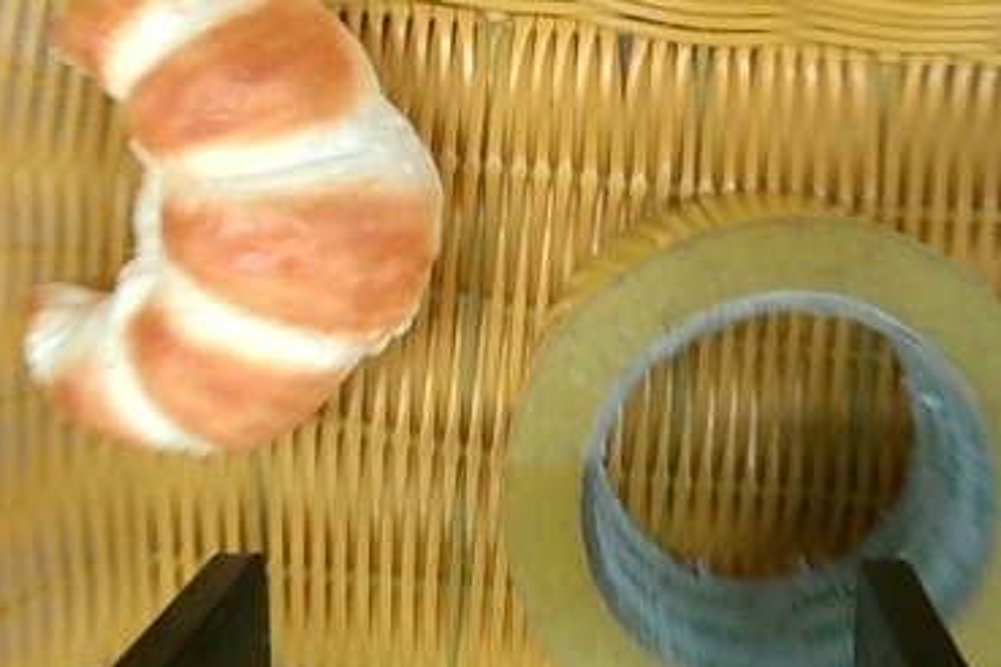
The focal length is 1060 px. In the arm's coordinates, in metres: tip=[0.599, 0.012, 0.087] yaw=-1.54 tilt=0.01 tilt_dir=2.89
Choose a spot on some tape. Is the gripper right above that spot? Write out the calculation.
Tape: pixel (549, 475)
Where the gripper would land: (574, 531)
Gap right in the picture ≈ -0.005 m
Gap up in the picture ≈ 0.012 m
Picture right, in the arm's axes = (cos(yaw), sin(yaw)) = (cos(-1.54), sin(-1.54)) = (0.031, -1.000)
Picture up, in the arm's axes = (-sin(yaw), cos(yaw)) = (1.000, 0.031)
Move = gap right × picture right + gap up × picture up = -0.005 × (0.031, -1.000) + 0.012 × (1.000, 0.031) = (0.012, 0.005) m
Goal = tip + move = (0.599, 0.012) + (0.012, 0.005) = (0.611, 0.017) m
Length of the move = √(0.012² + 0.005²) = 0.013 m
Lined up (within 0.02 m)? 0.013 < 0.02, so yes
